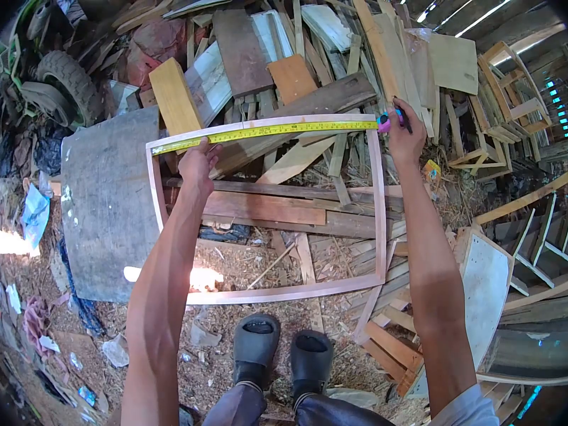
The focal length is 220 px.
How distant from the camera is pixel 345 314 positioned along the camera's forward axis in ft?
1.685

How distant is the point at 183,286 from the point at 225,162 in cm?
31.3

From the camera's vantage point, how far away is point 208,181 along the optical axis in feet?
1.179

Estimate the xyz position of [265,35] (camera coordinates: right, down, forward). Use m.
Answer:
(-0.051, -0.484, 0.448)

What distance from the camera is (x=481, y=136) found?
0.449 meters

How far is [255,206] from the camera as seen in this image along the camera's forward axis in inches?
19.66

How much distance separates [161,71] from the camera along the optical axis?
39.1cm

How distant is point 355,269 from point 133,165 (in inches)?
24.33

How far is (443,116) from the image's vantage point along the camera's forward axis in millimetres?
589

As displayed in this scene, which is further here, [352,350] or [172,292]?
[352,350]

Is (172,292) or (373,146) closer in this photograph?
(172,292)

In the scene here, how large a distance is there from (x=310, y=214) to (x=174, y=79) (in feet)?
1.537

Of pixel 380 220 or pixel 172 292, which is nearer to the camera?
pixel 172 292

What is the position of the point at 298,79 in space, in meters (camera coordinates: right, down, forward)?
(0.034, -0.314, 0.444)

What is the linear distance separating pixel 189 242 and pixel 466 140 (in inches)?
44.18

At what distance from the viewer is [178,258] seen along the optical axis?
25.3 cm

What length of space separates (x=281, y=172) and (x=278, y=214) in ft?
0.328

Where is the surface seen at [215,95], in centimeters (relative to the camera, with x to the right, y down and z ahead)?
(-17.6, -30.1, 48.3)

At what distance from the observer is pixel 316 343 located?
1.524ft

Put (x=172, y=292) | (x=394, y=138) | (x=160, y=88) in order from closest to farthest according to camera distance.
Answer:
(x=172, y=292), (x=394, y=138), (x=160, y=88)

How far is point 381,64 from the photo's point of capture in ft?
1.486

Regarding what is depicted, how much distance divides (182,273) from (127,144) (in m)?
0.398

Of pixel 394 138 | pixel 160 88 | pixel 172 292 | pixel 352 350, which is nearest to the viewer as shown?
pixel 172 292
